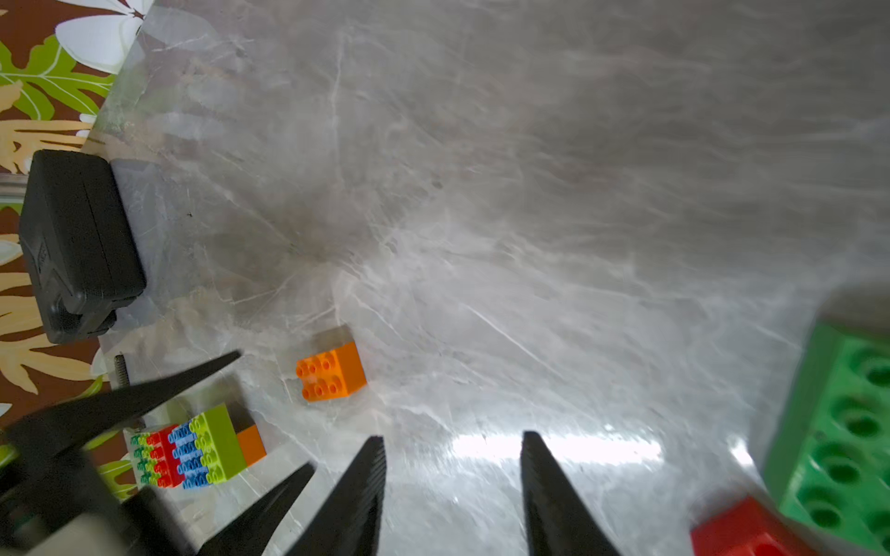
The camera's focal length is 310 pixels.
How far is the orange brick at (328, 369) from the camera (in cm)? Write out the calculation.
Real size ≈ 3.2 cm
Edges: (323, 352), (338, 397)
Apparent size = √((338 - 323)² + (397 - 352)²) = 47 px
Distance = focal length · real size / apparent size = 310 · 3.2 / 47 = 21.1 cm
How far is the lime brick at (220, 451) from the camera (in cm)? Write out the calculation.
Real size ≈ 6.3 cm
Edges: (205, 412), (230, 478)
Apparent size = √((230 - 205)² + (478 - 412)²) = 71 px
Distance = focal length · real size / apparent size = 310 · 6.3 / 71 = 27.5 cm
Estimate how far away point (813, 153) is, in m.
0.109
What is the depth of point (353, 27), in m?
0.199
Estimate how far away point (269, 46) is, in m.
0.240
